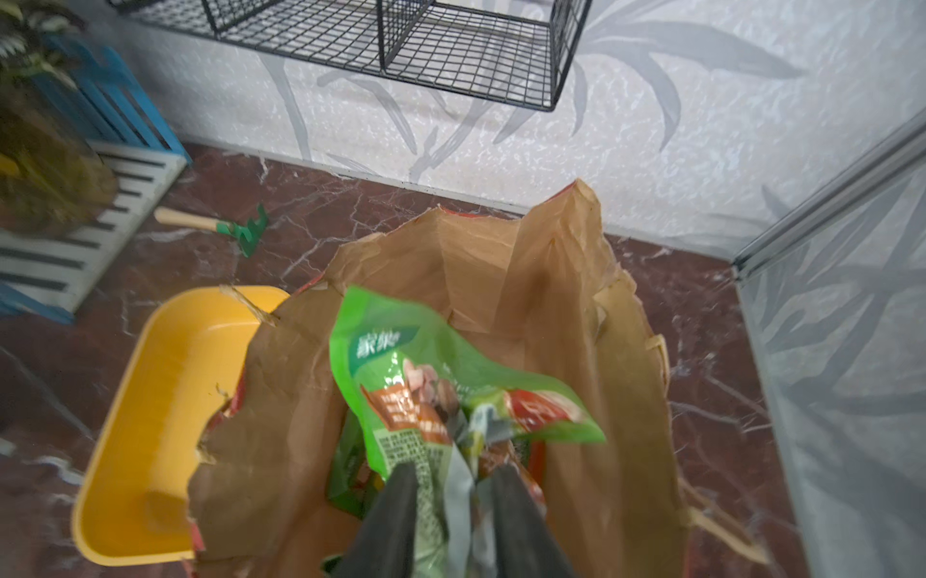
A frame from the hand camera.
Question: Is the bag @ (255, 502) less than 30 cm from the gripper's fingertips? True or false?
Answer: True.

